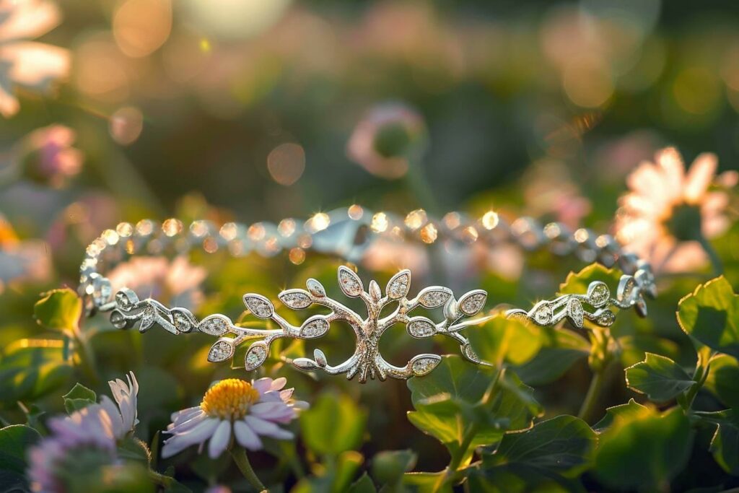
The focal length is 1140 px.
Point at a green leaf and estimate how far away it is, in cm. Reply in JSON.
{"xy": [462, 403], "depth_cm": 11.3}
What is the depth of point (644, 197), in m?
0.17
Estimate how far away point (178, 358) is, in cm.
14.6
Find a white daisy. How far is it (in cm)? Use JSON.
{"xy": [234, 416], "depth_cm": 12.2}
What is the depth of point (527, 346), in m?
0.11
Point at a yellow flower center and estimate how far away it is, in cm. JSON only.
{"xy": [229, 399], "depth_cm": 12.3}
